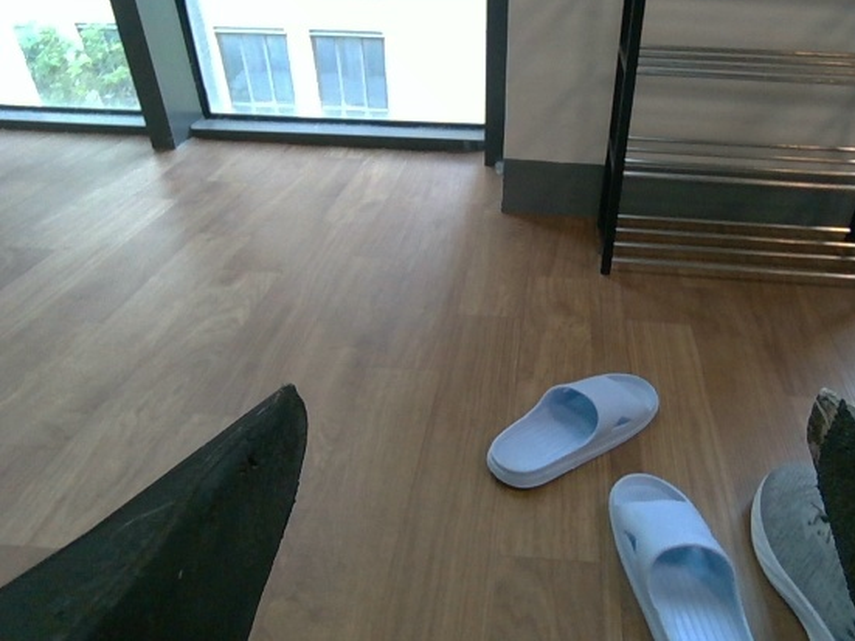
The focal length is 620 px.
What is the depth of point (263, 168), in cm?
149.2
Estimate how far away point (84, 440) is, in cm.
75.7
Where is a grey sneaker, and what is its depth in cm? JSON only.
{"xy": [792, 531], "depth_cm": 62.5}
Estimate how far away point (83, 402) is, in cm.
81.3
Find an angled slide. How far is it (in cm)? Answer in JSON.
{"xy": [581, 419], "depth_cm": 73.9}
